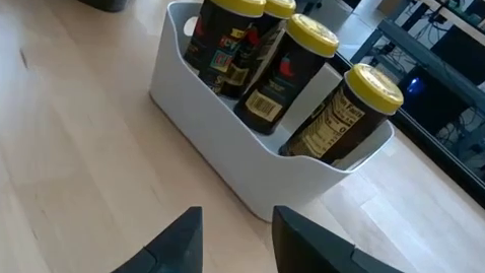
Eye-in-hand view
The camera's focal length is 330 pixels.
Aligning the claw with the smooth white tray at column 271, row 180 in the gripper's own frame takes 3.3 centimeters to the right and 3.9 centimeters down.
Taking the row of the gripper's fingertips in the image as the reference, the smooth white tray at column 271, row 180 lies above it.
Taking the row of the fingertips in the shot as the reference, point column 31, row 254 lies below it.
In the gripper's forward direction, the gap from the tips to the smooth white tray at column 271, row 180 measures 12.6 centimeters.
